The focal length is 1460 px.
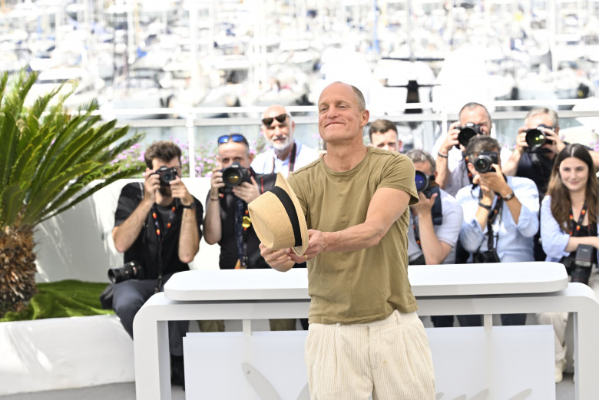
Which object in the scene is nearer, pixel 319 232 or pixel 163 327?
pixel 319 232

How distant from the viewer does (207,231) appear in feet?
29.5

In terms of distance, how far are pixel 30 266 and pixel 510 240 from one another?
3.29 metres

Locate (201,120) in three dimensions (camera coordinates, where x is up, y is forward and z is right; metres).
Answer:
(0.79, 14.38, -0.97)

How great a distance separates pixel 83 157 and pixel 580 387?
5.52 metres

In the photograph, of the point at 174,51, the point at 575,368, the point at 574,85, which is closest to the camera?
the point at 575,368

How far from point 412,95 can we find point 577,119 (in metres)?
7.05

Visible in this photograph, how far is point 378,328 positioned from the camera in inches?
189

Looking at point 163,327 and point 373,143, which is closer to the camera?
point 163,327

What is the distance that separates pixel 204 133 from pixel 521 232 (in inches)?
580

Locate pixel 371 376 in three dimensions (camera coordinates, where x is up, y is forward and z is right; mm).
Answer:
(-590, 4867, 240)

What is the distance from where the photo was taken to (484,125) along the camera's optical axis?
32.1 feet

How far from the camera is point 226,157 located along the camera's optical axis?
906 centimetres

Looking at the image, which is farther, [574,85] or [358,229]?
[574,85]

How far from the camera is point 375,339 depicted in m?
4.79

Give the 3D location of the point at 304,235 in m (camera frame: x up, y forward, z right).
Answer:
(-0.11, 4.42, 0.02)

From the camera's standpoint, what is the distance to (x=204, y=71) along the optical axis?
138 ft

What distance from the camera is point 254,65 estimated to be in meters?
39.4

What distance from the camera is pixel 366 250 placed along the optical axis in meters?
4.79

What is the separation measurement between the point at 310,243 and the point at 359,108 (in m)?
0.64

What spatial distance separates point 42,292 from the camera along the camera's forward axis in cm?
1029

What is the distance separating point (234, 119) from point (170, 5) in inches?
1324

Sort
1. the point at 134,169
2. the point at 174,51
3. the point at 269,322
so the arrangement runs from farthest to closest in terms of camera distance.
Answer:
the point at 174,51
the point at 134,169
the point at 269,322
